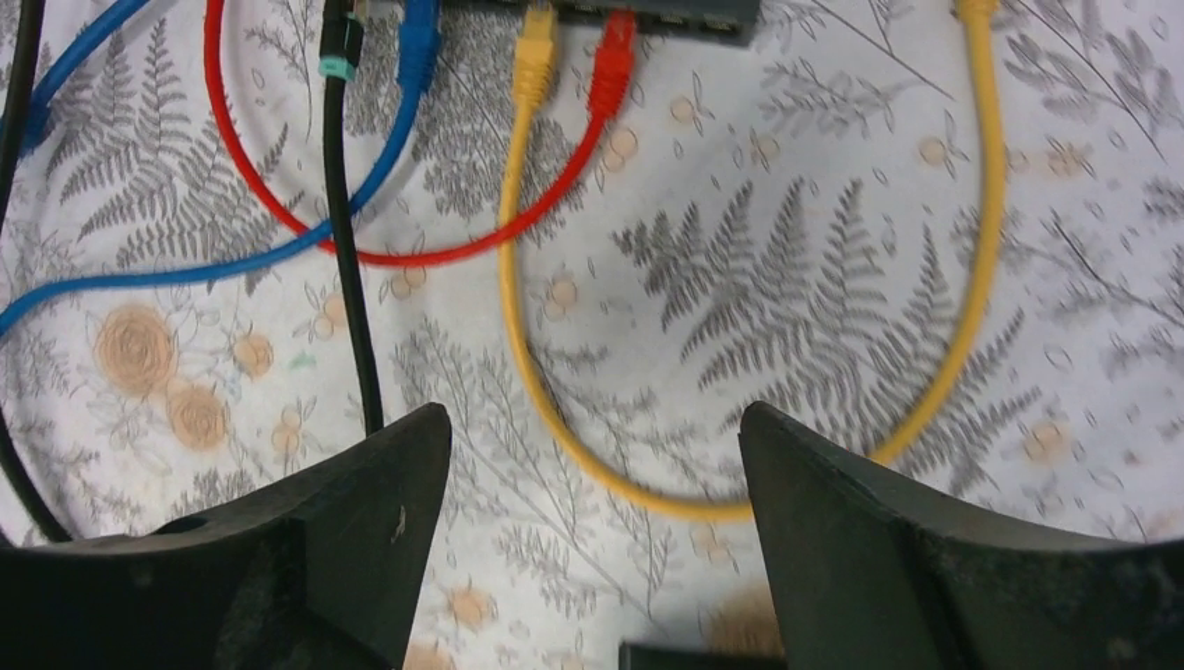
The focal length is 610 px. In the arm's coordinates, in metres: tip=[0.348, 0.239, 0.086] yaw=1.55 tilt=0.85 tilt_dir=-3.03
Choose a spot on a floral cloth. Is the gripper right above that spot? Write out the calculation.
Floral cloth: pixel (746, 264)
Going straight down, the gripper lands at: (630, 381)
Error right in the image ~ 0.043 m
Error up in the image ~ 0.043 m
Image right, in the arm's axes = (cos(yaw), sin(yaw)) = (cos(1.55), sin(1.55)) = (0.021, 1.000)
Image up, in the arm's axes = (-sin(yaw), cos(yaw)) = (-1.000, 0.021)
Move = error right * image right + error up * image up = 0.043 * (0.021, 1.000) + 0.043 * (-1.000, 0.021) = (-0.042, 0.044) m
New position = tip + move = (0.348, 0.239) + (-0.042, 0.044) = (0.306, 0.283) m
Distance to move = sqrt((-0.042)**2 + 0.044**2) = 0.061 m
Lined up (within 0.02 m)? 0.061 >= 0.02, so no
